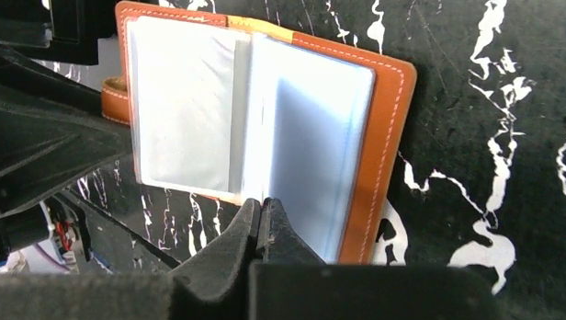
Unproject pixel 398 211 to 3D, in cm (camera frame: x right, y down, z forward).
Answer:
(4.8, 2.2, 16.5)

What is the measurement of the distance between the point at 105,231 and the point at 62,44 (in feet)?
0.755

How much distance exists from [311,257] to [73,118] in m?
0.159

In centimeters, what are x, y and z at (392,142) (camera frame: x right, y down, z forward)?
(4.2, -0.7, 15.3)

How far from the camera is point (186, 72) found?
0.630ft

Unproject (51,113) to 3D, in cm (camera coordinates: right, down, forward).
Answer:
(-10.9, -2.2, 18.7)

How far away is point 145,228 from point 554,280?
29.7 cm

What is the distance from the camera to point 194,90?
19.5 centimetres

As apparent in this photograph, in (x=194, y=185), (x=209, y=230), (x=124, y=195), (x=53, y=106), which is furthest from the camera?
(x=124, y=195)

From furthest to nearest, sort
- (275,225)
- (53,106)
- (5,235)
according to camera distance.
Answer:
(5,235)
(53,106)
(275,225)

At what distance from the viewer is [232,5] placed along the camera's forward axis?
198mm

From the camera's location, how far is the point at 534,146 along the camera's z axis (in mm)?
125

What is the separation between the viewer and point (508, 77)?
12.5 centimetres

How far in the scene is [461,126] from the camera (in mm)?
139

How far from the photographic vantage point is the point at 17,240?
0.474 meters

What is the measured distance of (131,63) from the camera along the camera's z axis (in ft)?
0.639

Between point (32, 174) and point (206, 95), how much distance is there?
0.098 metres

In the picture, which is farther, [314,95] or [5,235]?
[5,235]

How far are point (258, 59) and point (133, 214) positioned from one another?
0.229m

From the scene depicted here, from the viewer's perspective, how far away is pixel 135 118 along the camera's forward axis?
8.20 inches

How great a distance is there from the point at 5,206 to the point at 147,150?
0.236ft

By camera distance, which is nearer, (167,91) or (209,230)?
(167,91)
